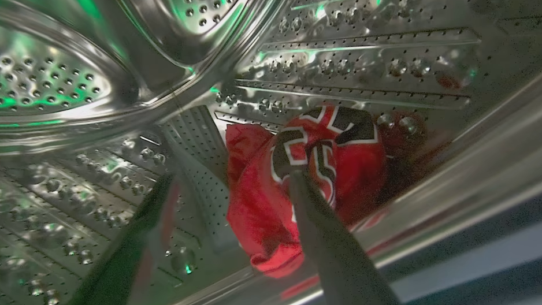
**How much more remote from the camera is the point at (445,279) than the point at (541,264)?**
2.3 centimetres.

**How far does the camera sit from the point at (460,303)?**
13.2 centimetres.

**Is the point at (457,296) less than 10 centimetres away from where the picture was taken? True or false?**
False.

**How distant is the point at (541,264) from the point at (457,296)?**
3.5 centimetres.

